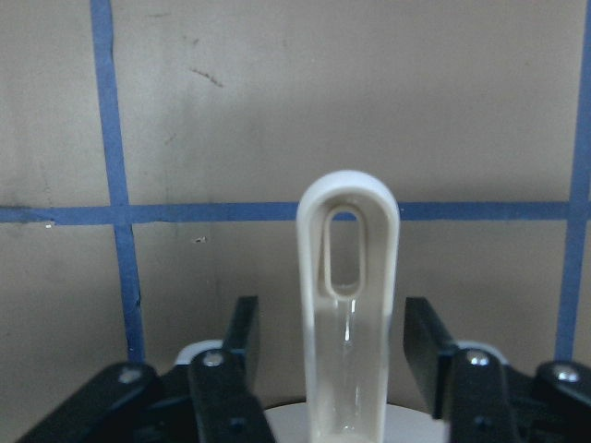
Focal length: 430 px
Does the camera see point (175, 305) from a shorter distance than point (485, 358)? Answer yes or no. No.
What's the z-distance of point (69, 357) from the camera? Roughly 236 millimetres.
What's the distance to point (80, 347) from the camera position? Roughly 235 millimetres.
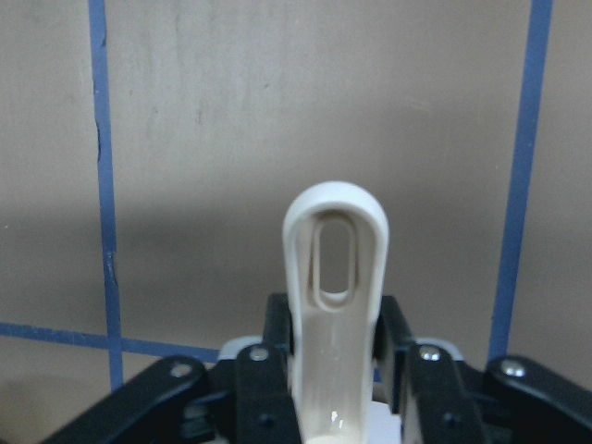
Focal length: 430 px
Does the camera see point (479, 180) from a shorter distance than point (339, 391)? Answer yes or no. No.
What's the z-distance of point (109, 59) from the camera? Roughly 258 millimetres.
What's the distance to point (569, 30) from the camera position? Roughly 213 millimetres.
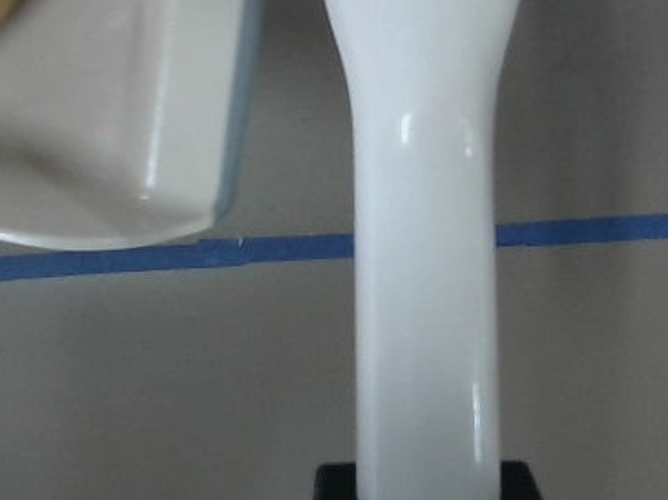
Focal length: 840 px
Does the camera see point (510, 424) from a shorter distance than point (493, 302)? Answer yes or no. No.
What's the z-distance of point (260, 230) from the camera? Roughly 320 millimetres.
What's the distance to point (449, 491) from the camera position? Roughly 134 millimetres.
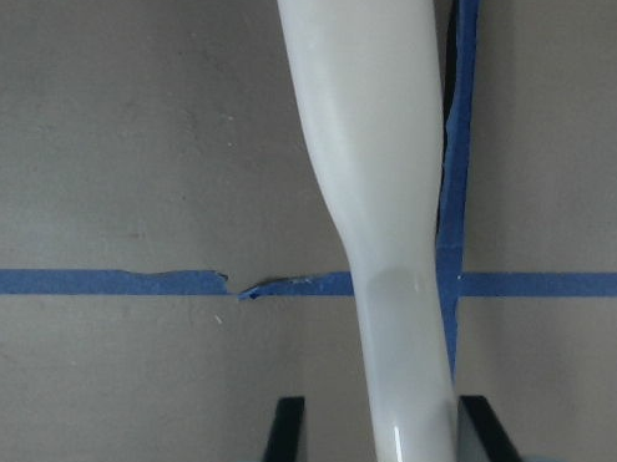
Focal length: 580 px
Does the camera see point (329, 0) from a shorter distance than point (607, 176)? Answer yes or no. Yes.
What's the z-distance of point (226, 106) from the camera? Roughly 201 millimetres.
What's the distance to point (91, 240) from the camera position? Roughly 218 millimetres.
